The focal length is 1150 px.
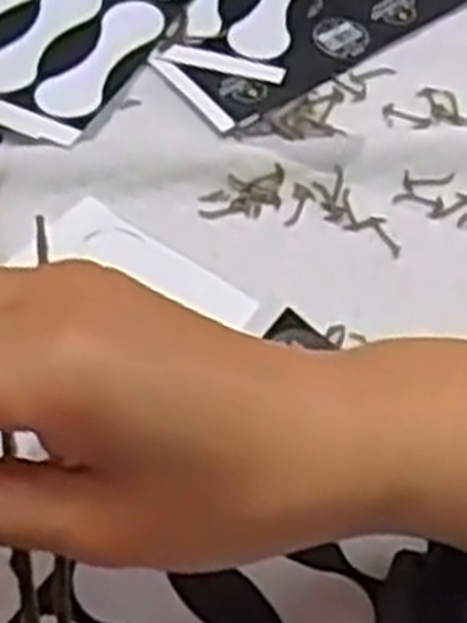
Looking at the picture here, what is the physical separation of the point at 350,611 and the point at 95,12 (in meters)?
0.26

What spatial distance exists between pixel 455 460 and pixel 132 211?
0.595ft

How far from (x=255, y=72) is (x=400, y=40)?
6.3 cm

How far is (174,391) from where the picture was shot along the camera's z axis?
242 millimetres

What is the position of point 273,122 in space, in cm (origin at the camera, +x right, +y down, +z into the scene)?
(1.5, -7.2, 43.6)

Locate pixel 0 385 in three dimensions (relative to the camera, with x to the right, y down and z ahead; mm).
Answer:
(-47, 15, 231)

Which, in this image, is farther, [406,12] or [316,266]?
[406,12]

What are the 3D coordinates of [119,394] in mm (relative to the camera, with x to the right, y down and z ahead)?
(-23, 17, 235)

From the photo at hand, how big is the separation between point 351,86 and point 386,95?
0.046ft

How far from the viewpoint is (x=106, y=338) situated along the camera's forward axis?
239 mm

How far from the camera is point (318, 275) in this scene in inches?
15.56

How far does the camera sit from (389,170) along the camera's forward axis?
420mm

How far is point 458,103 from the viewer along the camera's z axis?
0.45m

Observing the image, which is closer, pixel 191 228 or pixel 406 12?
pixel 191 228

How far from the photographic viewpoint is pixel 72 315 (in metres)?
0.24

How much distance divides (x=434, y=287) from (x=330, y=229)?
4.2cm

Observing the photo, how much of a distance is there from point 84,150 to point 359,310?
4.59 inches

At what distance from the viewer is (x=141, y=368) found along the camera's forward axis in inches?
9.44

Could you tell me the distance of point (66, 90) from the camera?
17.03 inches

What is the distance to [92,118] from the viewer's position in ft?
1.40
